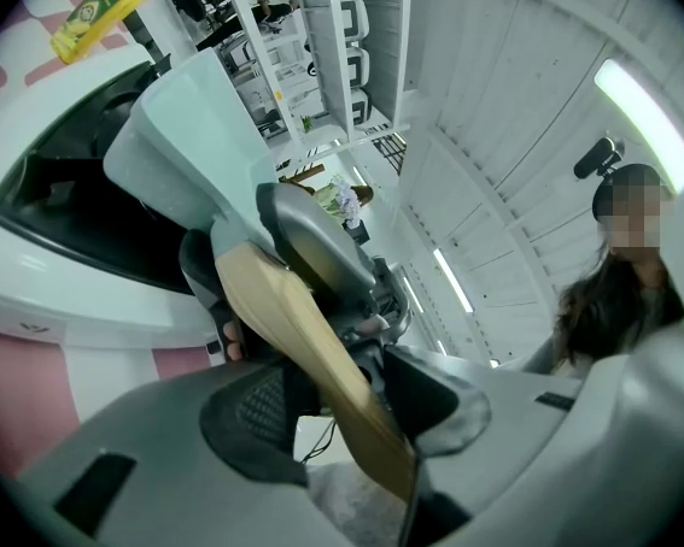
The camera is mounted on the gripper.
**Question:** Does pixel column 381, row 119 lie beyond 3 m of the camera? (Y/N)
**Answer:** N

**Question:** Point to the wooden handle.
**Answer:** column 308, row 348

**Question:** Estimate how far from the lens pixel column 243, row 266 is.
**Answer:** approximately 0.08 m

